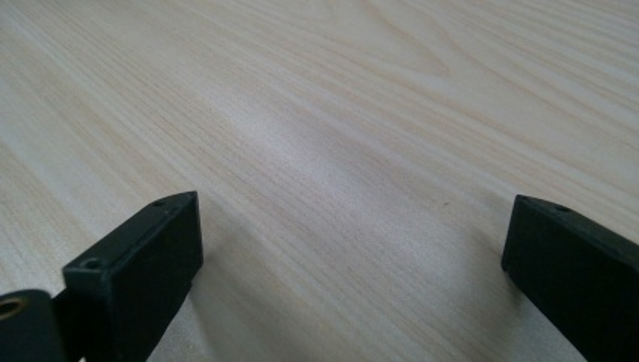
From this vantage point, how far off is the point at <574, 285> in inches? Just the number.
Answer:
2.6
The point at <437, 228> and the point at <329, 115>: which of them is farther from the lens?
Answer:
point at <329, 115>
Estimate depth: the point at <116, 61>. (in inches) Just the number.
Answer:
5.5
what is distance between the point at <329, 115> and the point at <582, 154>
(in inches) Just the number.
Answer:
3.6
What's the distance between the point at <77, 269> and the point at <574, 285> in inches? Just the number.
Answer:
3.6
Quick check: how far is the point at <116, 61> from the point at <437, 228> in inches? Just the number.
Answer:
5.8
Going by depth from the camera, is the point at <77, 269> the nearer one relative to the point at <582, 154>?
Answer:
yes
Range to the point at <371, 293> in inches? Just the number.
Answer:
3.8
